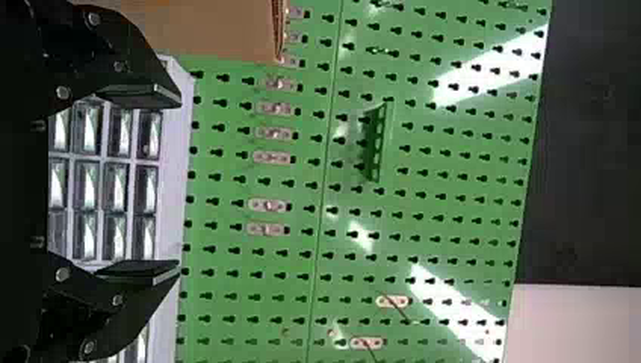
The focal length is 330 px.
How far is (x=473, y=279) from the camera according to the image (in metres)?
0.850

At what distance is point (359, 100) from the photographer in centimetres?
77.4

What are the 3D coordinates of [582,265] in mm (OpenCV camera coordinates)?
(869, 270, 1076)

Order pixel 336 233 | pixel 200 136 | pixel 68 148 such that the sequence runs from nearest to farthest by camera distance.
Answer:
pixel 68 148, pixel 200 136, pixel 336 233

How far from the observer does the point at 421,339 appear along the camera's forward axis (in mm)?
840

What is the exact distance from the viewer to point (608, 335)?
3.519ft

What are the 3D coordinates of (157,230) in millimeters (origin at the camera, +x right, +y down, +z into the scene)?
(-283, 80, 560)

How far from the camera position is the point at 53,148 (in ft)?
1.693

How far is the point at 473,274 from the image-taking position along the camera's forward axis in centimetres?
84.9

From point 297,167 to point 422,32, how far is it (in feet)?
1.466

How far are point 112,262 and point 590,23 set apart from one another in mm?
1473

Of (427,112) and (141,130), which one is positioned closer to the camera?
(141,130)

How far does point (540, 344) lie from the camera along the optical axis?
1032mm

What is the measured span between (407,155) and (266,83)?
37.3 cm

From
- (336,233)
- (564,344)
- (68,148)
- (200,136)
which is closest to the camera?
(68,148)

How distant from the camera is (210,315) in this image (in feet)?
2.466

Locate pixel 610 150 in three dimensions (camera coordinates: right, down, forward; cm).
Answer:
(96.5, -11.4, 108.2)

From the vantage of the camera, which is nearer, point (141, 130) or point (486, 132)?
point (141, 130)

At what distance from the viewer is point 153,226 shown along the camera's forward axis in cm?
55.3

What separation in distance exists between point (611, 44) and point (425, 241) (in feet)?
3.122

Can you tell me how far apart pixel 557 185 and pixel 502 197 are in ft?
1.181

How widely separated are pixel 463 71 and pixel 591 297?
0.879m
